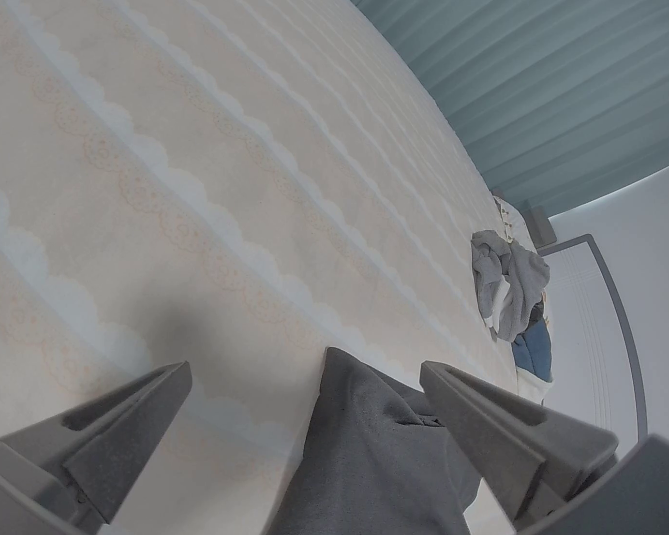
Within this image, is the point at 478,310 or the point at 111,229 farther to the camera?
the point at 478,310

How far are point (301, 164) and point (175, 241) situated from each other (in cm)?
11.5

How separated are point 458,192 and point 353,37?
0.422 meters

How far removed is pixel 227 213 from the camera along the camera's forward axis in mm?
129

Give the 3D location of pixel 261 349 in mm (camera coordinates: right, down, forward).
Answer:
(-37, 44, 126)

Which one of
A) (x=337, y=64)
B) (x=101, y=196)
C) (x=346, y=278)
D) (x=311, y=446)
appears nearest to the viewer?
(x=101, y=196)

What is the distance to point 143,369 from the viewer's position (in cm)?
8.2

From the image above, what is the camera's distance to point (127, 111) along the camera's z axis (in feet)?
0.306

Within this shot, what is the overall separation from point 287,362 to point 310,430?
4.5 centimetres

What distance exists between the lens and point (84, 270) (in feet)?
0.239

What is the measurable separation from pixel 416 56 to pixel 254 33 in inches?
50.84

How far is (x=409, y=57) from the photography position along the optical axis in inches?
40.73

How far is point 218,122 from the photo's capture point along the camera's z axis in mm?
137

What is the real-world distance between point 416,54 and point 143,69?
1.439 meters

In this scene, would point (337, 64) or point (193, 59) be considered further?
point (337, 64)

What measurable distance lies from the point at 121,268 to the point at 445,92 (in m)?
1.543

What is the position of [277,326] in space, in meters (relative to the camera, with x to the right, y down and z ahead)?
(-0.031, 0.033, 0.137)

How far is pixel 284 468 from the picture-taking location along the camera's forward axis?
11.4 cm

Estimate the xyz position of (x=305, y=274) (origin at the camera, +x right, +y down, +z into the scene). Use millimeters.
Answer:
(-18, 5, 159)

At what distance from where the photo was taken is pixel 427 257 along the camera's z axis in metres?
0.297

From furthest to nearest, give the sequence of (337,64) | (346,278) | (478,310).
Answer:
(478,310), (337,64), (346,278)

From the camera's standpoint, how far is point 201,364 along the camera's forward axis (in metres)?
0.101

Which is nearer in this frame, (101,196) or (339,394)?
(101,196)
